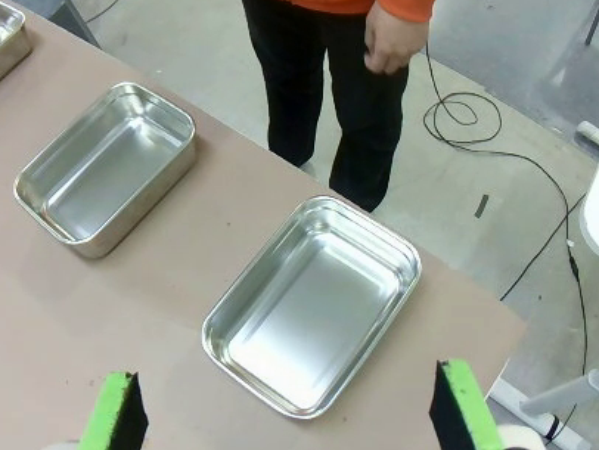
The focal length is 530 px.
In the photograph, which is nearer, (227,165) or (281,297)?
(281,297)

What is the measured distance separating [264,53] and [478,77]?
998 millimetres

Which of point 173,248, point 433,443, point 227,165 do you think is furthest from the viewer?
point 227,165

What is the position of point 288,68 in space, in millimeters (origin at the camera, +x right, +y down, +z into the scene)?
(-22, -353, 1172)

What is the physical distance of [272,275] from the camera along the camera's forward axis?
0.502 metres

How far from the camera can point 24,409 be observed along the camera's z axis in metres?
0.450

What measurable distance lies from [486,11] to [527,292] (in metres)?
1.201

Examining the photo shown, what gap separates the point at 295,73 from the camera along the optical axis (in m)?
1.196

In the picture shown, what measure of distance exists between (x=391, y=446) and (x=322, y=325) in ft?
0.426

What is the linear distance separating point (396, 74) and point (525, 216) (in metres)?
0.803

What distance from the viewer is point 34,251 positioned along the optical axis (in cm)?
52.8

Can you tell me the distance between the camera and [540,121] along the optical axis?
1723 mm

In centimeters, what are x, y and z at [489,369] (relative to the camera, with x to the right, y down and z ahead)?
(18.1, 13.5, 47.1)

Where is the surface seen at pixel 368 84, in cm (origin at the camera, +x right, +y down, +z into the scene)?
(13.3, -26.7, 99.1)

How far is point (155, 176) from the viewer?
1.671 feet

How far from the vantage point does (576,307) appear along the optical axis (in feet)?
4.644

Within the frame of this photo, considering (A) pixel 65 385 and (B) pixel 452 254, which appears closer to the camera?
(A) pixel 65 385

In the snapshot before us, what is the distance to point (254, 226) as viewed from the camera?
0.540m

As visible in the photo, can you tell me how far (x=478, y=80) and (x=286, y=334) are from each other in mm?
1596

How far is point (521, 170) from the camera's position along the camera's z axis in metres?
1.632

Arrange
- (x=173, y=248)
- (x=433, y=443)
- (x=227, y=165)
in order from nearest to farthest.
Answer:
(x=433, y=443), (x=173, y=248), (x=227, y=165)

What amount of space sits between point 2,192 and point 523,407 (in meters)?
1.205
